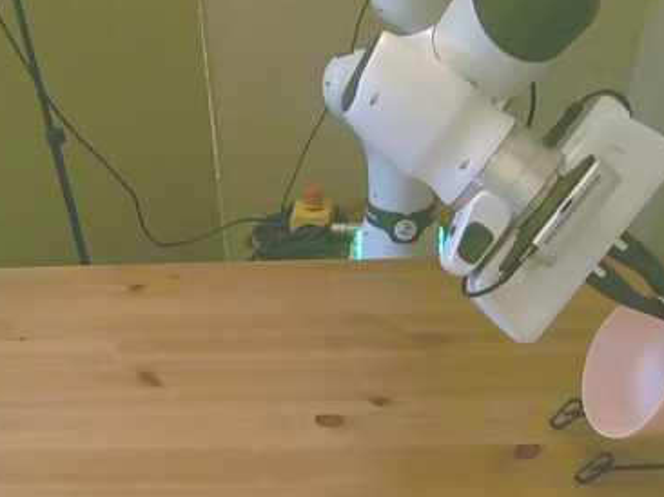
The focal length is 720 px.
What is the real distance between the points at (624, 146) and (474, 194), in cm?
12.5
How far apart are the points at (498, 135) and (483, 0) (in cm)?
9.7
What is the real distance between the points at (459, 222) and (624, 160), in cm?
13.5
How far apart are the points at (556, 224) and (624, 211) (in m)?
0.053
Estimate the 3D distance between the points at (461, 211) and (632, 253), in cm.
14.2
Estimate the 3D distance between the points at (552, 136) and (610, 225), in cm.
8.5
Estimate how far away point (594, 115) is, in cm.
57.5
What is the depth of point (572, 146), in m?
0.570
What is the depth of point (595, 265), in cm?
58.4
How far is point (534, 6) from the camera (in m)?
0.512
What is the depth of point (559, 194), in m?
0.562
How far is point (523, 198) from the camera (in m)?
0.552
